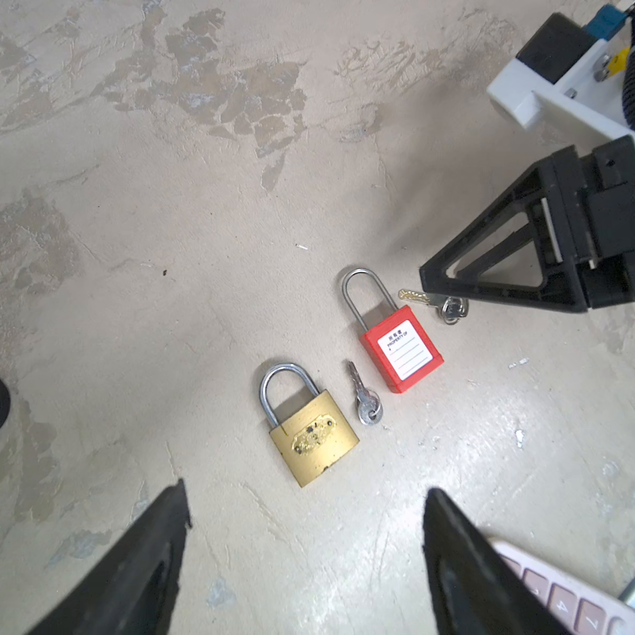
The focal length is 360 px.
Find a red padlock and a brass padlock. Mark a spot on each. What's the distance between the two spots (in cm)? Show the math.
Red padlock: pixel (401, 349), depth ≈ 24.4 cm
Brass padlock: pixel (313, 437), depth ≈ 23.2 cm
Gap across the image ≈ 8.0 cm
Depth gap = 24.4 − 23.2 = 1.2 cm
Total distance = √(gap across the image² + depth gap²) = √(8.0² + 1.2²) = 8.1 cm
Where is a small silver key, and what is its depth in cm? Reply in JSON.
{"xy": [369, 404], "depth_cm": 25.1}
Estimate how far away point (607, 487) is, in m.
0.251
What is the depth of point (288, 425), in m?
0.234
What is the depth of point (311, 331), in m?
0.264
